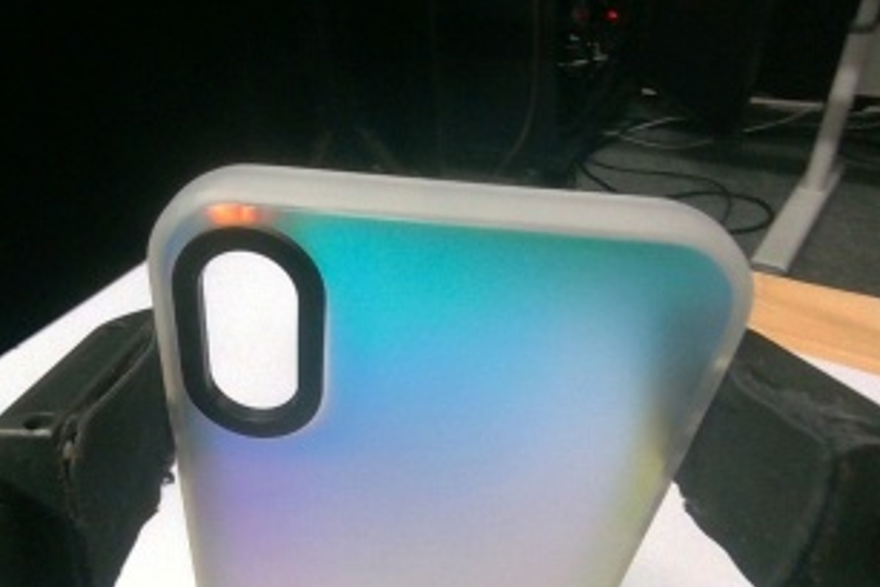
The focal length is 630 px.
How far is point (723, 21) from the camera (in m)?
1.443
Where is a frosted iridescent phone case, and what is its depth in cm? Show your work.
Position in the image: (434, 428)
Edges: (170, 409), (703, 409)
Span in the image = 703 - 170 = 533 px
True span ~ 6.8 cm
Depth = focal length * true span / span in the image = 630 * 6.8 / 533 = 8.0 cm
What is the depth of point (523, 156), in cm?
155.4
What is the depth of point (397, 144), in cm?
161.8
